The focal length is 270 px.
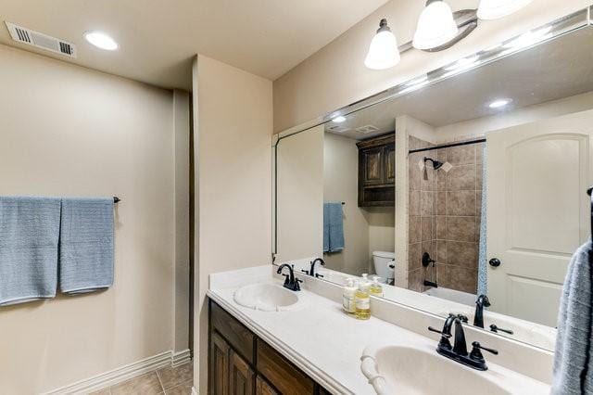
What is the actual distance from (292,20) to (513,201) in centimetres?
138

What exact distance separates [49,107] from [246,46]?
4.62 ft

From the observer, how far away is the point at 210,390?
68.7 inches

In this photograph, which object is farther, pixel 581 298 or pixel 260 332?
pixel 260 332

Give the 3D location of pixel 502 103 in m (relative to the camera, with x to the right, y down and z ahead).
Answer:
(0.80, -0.36, 1.03)

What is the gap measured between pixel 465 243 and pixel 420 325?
408mm

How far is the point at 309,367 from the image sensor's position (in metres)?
0.95

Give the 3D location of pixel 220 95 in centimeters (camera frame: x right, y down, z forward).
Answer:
(-53, -71, 187)

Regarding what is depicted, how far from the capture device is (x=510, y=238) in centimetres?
102

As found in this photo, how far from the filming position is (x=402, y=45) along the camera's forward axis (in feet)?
4.13

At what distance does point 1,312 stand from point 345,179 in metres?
2.32

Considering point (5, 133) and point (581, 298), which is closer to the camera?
point (581, 298)

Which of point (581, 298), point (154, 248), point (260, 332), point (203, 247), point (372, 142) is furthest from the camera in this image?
point (154, 248)

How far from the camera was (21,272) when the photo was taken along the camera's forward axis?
1688mm

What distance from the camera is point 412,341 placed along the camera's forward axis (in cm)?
110

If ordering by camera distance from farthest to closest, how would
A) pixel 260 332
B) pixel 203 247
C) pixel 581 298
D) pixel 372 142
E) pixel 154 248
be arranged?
pixel 154 248
pixel 203 247
pixel 372 142
pixel 260 332
pixel 581 298

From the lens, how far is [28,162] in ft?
5.71

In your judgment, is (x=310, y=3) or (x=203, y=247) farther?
(x=203, y=247)

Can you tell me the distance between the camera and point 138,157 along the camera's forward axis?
2.15 meters

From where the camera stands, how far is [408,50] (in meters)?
1.26

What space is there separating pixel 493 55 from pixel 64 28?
214 centimetres

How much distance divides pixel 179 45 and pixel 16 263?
5.60 ft

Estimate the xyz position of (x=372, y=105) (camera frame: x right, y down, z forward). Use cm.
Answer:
(41, -50, 145)
